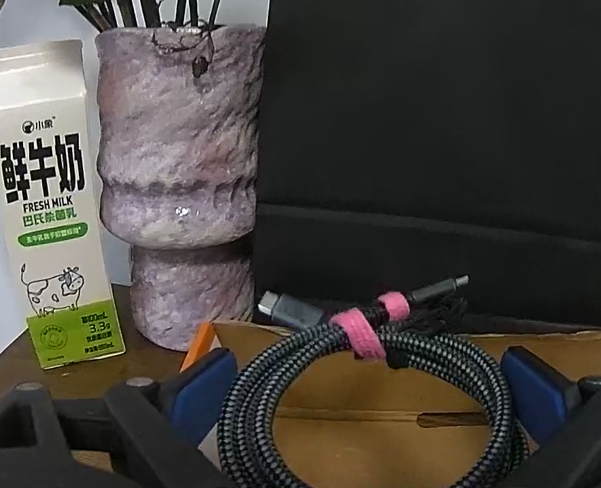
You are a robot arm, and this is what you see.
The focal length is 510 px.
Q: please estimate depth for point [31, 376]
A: 35 cm
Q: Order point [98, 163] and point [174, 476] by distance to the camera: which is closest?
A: point [174, 476]
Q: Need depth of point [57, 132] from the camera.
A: 30 cm
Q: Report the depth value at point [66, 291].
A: 34 cm
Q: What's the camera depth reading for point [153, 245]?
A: 34 cm
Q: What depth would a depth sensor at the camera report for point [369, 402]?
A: 31 cm
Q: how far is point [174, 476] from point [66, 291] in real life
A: 31 cm
